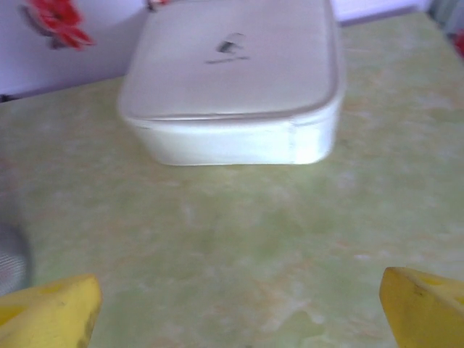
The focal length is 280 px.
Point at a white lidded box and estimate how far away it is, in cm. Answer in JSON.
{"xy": [232, 87], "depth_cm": 31.0}
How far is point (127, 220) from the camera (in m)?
0.360
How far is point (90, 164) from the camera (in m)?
0.416
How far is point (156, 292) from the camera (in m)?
0.311
